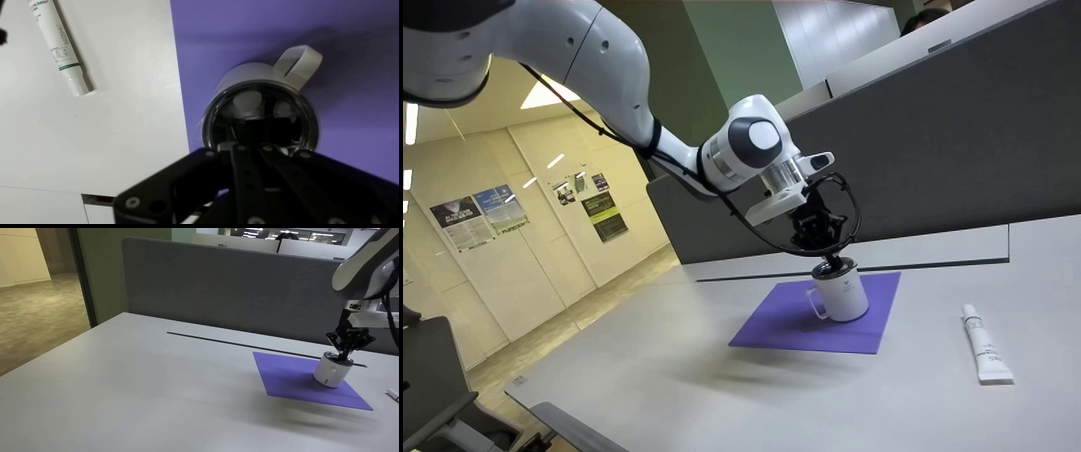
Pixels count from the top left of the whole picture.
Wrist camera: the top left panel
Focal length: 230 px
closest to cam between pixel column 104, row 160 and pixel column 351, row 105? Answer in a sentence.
Weighing pixel column 104, row 160 against pixel column 351, row 105 for camera distance, the nearer is pixel column 351, row 105.
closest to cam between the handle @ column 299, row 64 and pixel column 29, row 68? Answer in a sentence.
Weighing the handle @ column 299, row 64 against pixel column 29, row 68 for camera distance, the nearer is the handle @ column 299, row 64.
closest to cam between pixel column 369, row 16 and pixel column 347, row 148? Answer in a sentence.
Weighing pixel column 369, row 16 against pixel column 347, row 148 for camera distance, the nearer is pixel column 369, row 16.
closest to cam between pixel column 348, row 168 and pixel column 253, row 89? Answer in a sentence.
Weighing pixel column 348, row 168 against pixel column 253, row 89 for camera distance, the nearer is pixel column 348, row 168.
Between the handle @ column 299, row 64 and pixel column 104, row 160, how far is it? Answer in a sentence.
From pixel column 104, row 160 to the handle @ column 299, row 64 it is 286 mm.
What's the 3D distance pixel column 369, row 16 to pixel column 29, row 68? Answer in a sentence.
Between pixel column 369, row 16 and pixel column 29, row 68, the distance is 393 mm.
